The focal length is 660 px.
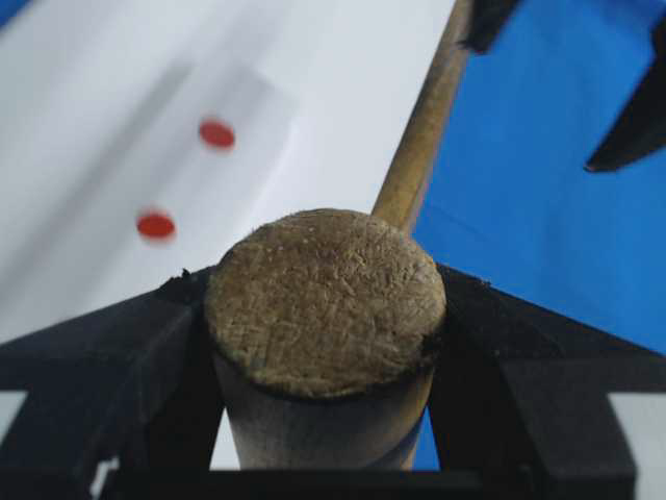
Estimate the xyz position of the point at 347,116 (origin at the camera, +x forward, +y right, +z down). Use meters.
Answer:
(0.403, 0.015, -0.079)

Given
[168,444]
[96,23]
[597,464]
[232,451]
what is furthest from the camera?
[96,23]

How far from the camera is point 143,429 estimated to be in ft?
0.312

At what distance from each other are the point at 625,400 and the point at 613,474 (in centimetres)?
1.3

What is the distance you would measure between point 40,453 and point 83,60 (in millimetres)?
295

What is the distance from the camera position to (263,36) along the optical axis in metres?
0.401

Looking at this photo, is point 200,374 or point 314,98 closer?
point 200,374

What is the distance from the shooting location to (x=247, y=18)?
1.317 ft

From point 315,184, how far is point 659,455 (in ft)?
0.998

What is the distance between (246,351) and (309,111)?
308 mm

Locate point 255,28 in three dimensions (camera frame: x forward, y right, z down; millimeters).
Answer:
(401, -40, -132)

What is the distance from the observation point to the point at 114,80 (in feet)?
1.133

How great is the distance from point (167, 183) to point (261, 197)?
0.056 m

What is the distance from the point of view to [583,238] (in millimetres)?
455

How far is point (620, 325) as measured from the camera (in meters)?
0.440

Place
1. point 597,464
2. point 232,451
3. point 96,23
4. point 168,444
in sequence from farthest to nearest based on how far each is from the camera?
point 96,23
point 232,451
point 168,444
point 597,464

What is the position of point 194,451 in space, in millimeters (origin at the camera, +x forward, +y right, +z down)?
(125, -24, 39)

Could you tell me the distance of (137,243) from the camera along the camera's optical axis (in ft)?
0.983

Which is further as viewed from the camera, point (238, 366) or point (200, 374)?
point (200, 374)

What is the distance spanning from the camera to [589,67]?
1.756 feet

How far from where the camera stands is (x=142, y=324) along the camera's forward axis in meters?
0.109

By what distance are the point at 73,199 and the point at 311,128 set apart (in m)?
0.143

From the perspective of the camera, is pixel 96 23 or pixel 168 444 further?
pixel 96 23
